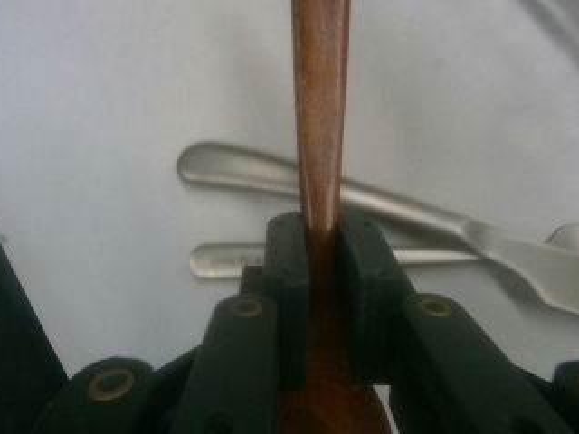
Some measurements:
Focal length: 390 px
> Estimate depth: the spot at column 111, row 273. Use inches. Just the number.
5.9
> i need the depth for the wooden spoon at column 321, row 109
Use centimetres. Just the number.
8.5
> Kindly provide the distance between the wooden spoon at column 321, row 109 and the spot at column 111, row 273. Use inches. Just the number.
4.3
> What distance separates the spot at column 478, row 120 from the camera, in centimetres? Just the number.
15.6
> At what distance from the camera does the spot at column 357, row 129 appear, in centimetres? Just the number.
15.7
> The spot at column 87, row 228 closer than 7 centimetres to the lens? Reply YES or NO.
NO
